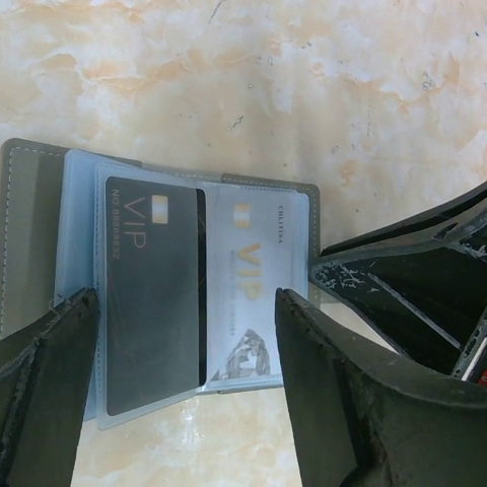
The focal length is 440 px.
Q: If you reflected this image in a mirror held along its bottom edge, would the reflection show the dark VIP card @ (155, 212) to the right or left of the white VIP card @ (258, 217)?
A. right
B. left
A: B. left
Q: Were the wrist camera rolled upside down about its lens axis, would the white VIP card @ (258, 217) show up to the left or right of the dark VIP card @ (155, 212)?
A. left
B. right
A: A. left
